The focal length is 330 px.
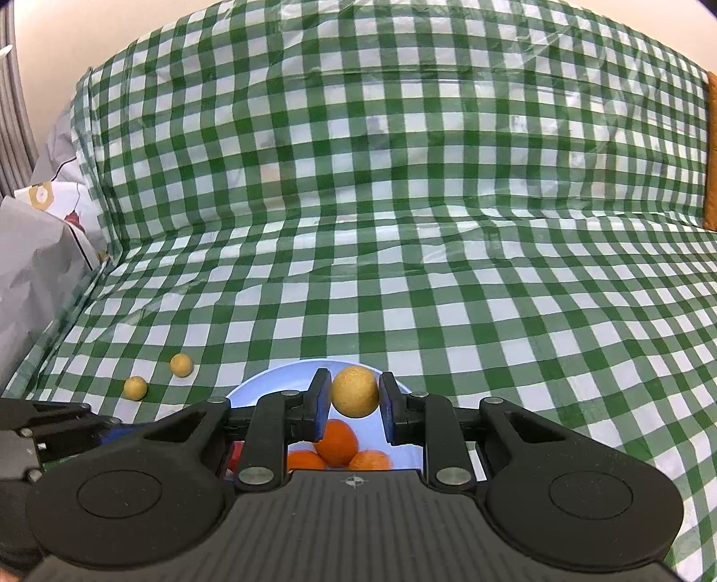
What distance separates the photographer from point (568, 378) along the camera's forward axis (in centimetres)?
28.3

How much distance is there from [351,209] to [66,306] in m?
0.52

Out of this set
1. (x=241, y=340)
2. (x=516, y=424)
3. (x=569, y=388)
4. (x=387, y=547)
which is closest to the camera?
(x=387, y=547)

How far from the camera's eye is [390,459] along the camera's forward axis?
0.23 meters

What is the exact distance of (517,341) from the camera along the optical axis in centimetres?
32.7

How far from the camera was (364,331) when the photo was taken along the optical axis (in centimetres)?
35.7

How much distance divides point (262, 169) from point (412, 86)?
28.3 centimetres

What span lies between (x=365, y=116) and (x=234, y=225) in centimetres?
29.3

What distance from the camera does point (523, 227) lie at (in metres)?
0.46

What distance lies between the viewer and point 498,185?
0.52 m

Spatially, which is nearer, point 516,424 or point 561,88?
point 516,424

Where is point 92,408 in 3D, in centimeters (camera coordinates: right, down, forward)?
(-31.1, 12.8, 29.1)

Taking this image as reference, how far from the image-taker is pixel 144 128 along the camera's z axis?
456 mm

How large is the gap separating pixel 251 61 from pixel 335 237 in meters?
0.34

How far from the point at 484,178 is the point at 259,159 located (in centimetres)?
38.2

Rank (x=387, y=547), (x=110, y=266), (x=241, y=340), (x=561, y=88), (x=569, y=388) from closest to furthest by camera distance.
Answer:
(x=387, y=547) < (x=569, y=388) < (x=241, y=340) < (x=561, y=88) < (x=110, y=266)

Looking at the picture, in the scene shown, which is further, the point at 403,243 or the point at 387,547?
the point at 403,243

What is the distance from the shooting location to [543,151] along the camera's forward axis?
477 mm

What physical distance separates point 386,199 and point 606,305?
0.38m

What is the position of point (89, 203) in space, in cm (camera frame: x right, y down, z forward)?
(-50.5, -18.5, 46.8)

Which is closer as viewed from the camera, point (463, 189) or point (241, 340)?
point (241, 340)

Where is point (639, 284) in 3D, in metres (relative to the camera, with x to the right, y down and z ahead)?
(0.427, -0.024, 0.369)

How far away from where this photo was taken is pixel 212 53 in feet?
1.35
